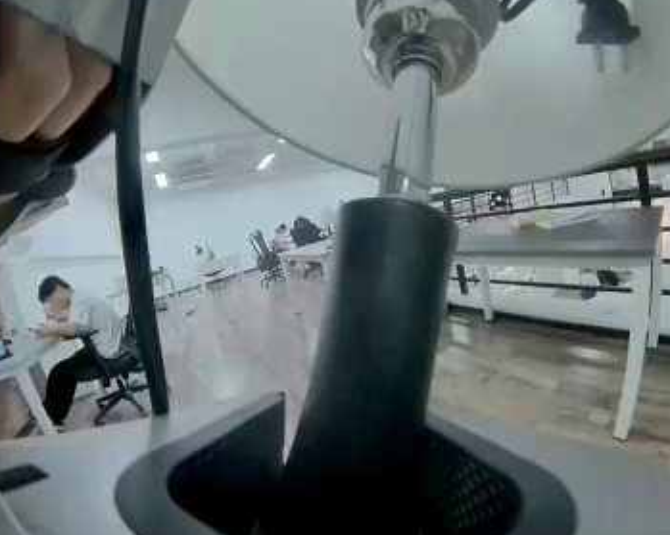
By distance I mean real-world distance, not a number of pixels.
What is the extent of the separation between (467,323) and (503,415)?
101.4cm

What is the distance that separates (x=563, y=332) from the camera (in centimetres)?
148.7

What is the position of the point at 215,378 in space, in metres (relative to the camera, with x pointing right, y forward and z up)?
(-0.996, 2.276, -0.933)

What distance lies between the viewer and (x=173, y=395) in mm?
2081

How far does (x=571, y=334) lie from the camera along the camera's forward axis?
4.709 ft

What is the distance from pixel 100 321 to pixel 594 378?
2974mm

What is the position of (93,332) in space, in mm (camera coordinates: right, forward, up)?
(-1639, 1645, -457)

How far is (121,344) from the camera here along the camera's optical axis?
1.809m

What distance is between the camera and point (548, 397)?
108.1cm

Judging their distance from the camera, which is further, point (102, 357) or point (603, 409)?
point (102, 357)

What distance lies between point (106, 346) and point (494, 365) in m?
2.518

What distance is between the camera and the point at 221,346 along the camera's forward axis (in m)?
2.969

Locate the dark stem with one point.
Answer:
(371, 336)

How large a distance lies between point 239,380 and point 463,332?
1737 millimetres

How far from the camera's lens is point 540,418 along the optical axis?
99.2 centimetres

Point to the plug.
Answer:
(590,0)

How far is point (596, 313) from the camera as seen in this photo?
1429mm

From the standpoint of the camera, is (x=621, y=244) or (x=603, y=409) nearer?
(x=621, y=244)
